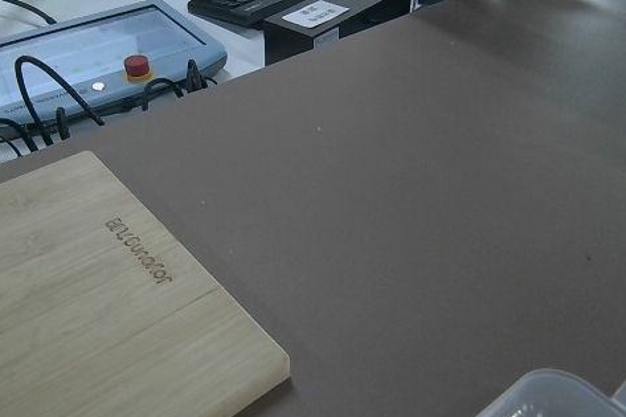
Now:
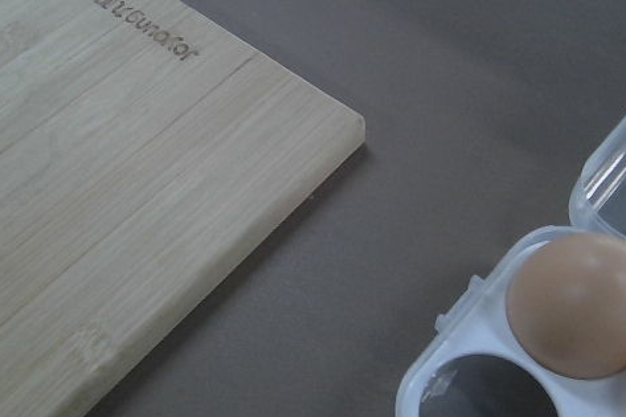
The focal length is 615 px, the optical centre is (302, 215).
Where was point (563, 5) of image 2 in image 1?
[483, 285]
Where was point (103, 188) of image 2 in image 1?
[62, 382]
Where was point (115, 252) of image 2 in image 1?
out of view
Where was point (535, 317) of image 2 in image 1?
out of view
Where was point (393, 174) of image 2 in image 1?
[307, 409]
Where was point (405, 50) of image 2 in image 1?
[344, 302]
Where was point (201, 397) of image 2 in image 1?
out of view
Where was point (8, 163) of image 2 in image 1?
out of view
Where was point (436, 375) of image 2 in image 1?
out of view
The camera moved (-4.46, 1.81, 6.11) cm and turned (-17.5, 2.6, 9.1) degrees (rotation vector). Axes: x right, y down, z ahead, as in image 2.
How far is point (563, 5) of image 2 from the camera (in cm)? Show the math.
Same point in image 1: (483, 285)
Lens distortion: small
Corrected for the turn = (483, 285) rotated by (17.5, -2.6, -9.1) degrees = (450, 69)
Shift in x = 450 - 563 = -113 px
Pixels from centre = 450 - 302 = 148 px
Depth = (focal length · move right - pixels from centre · move ahead) / shift = (615 · (-4.46) - 148 · 6.11) / (-113) = (-2742.9 - 904.28) / (-113) = -3647.18 / (-113) = 32.3 cm
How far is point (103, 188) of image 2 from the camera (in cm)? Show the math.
Same point in image 1: (62, 382)
Lens distortion: small
Corrected for the turn = (62, 382) rotated by (17.5, -2.6, -9.1) degrees = (55, 229)
Shift in x = 55 - 103 = -48 px
Pixels from centre = 55 - 302 = -247 px
Depth = (focal length · move right - pixels from centre · move ahead) / shift = (615 · (-4.46) - (-247) · 6.11) / (-48) = (-2742.9 - (-1509.17)) / (-48) = -1233.73 / (-48) = 25.7 cm
